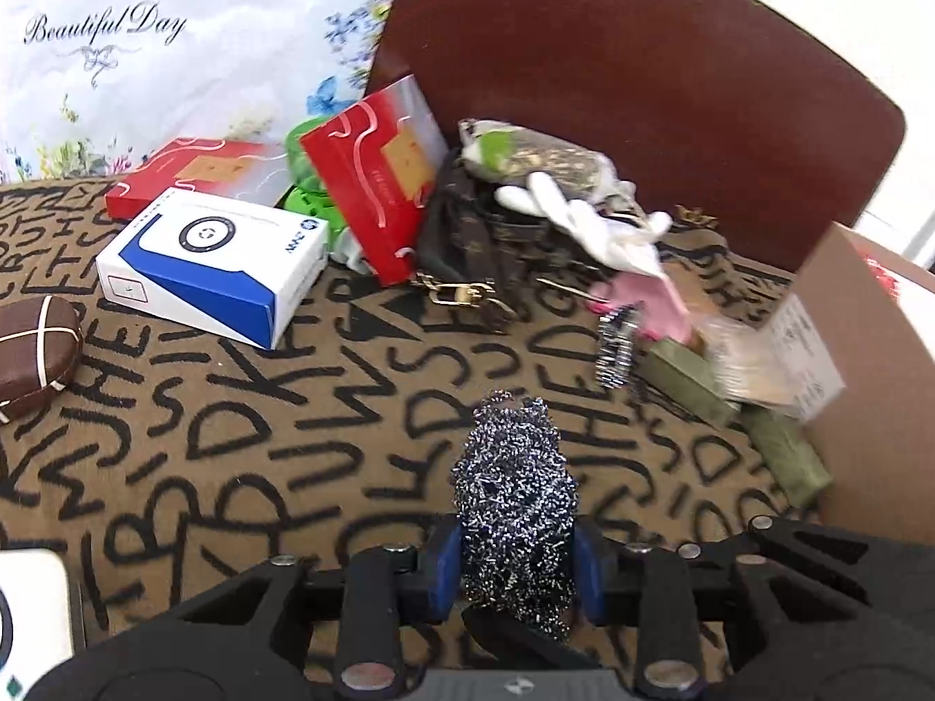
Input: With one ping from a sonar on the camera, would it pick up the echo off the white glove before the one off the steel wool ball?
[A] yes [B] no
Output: B
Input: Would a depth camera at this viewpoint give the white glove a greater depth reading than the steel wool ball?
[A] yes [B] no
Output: A
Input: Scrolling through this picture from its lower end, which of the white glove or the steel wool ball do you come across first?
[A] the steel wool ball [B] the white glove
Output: A
